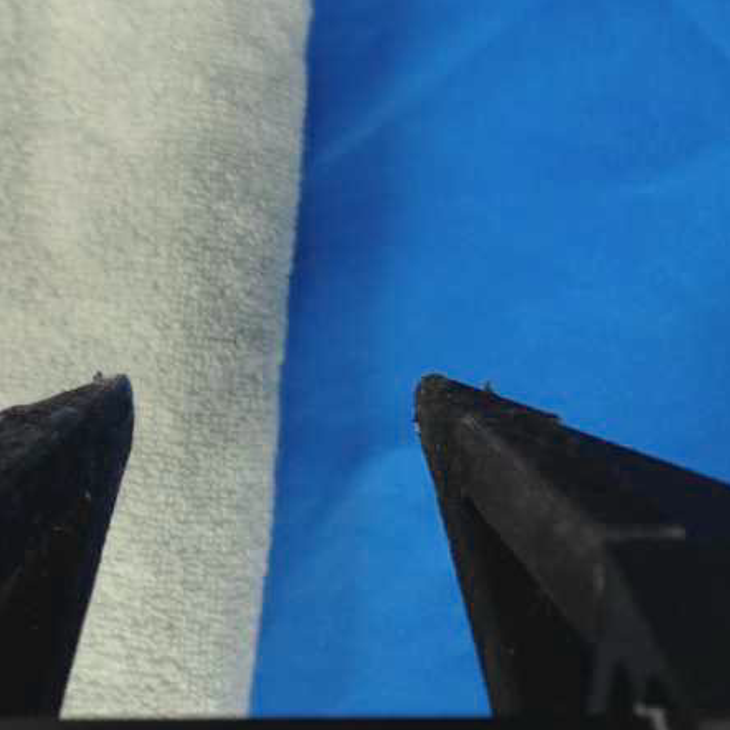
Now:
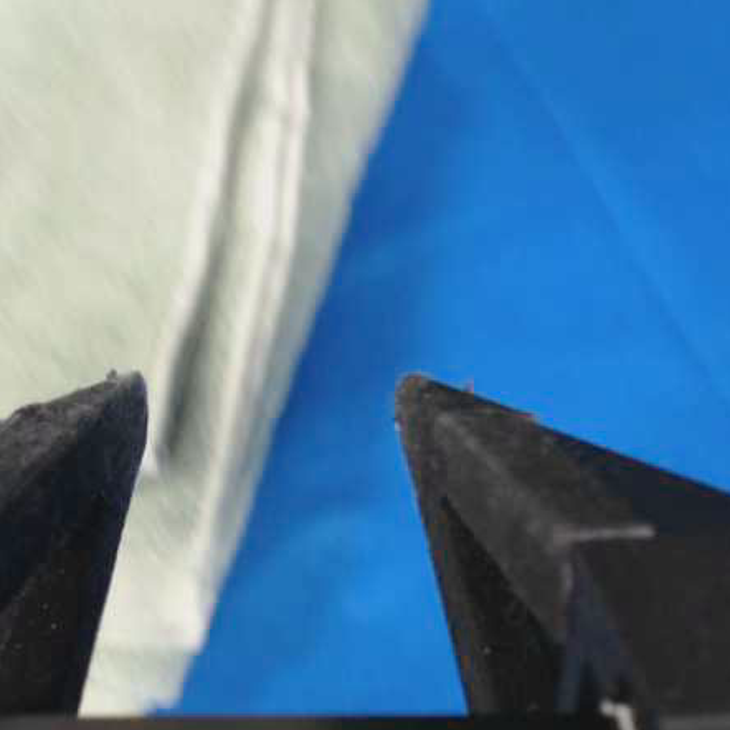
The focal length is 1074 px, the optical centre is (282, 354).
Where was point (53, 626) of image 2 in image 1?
on the gripper
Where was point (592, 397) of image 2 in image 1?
[694, 245]
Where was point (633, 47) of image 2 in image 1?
out of view
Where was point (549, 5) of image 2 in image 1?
out of view
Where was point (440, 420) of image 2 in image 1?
on the gripper
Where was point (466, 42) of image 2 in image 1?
out of view
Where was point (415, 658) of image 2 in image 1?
hidden
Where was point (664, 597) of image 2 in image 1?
on the gripper
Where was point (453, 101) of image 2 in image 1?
out of view
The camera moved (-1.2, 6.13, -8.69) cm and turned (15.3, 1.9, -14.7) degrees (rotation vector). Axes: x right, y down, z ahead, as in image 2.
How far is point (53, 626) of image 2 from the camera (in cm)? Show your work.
Same point in image 1: it moves with the camera, so can't triangulate
Depth by eye ≈ 12.5 cm
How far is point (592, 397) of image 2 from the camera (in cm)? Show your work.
Same point in image 1: (694, 245)
Lens distortion: small
Corrected for the turn = (694, 245) rotated by (-15.3, -1.9, 14.7) degrees = (639, 636)
Parallax in y = 636 − 397 = 239 px
Pixels from centre = 636 − 354 = 282 px
Depth = (focal length × move down − pixels from centre × move ahead) ÷ parallax = (1074 × 6.13 − 282 × (-8.69)) ÷ 239 = (6583.62 − (-2450.58)) ÷ 239 = 9034.2 ÷ 239 = 37.8 cm
